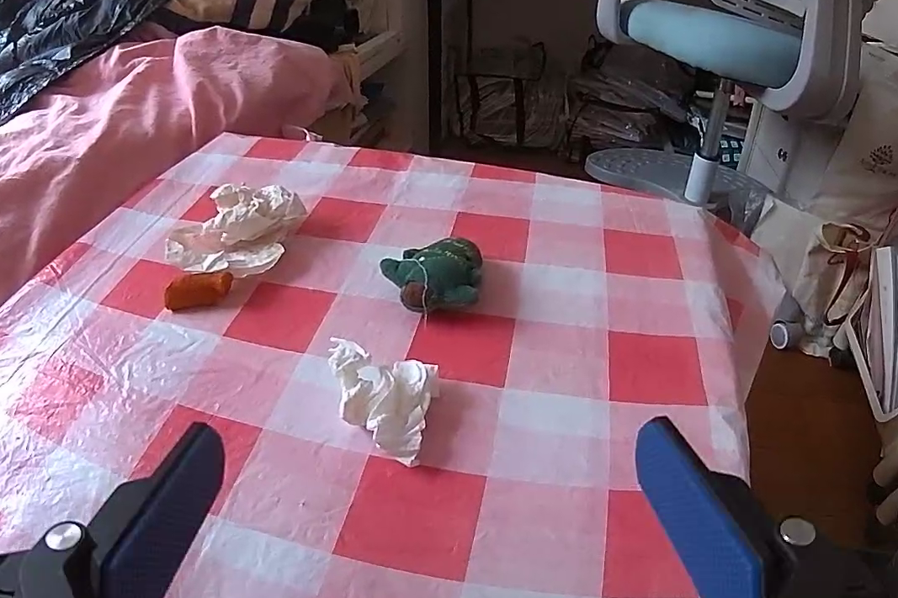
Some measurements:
Tell me how far into the scene the orange wrapper at (x=199, y=290) sits, measured from the camera. (in cm) Leave out the unit. 31.3
What's the green plush toy at (x=438, y=272)'s width in cm? Leave out the unit. 5.5
Which is at a greater distance from the camera, the small crumpled white tissue at (x=385, y=398) or the green plush toy at (x=438, y=272)? green plush toy
Who's farther from the camera here, the large crumpled white paper wad at (x=241, y=230) or the red-and-white checked tablecloth at (x=514, y=562)? large crumpled white paper wad
